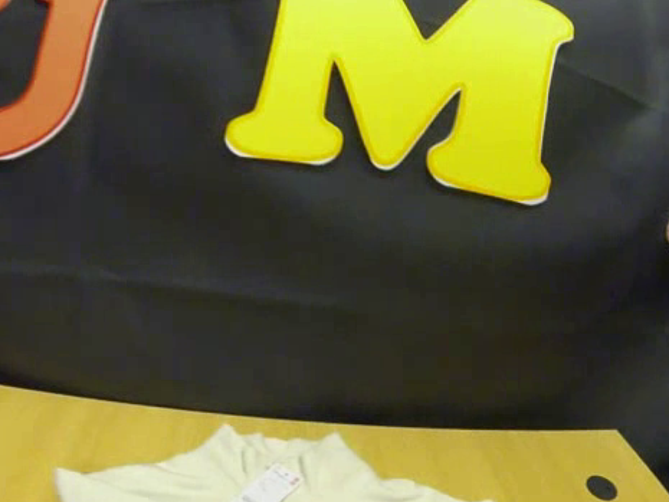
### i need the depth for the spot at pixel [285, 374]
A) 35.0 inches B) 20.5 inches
B) 20.5 inches

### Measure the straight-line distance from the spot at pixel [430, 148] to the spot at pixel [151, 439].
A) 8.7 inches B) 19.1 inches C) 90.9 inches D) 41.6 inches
B) 19.1 inches

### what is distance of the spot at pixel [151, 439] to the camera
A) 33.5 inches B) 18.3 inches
B) 18.3 inches

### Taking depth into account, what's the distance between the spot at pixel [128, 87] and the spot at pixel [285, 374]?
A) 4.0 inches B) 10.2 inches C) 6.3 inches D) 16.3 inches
D) 16.3 inches

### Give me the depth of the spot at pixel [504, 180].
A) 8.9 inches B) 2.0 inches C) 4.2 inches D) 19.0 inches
D) 19.0 inches

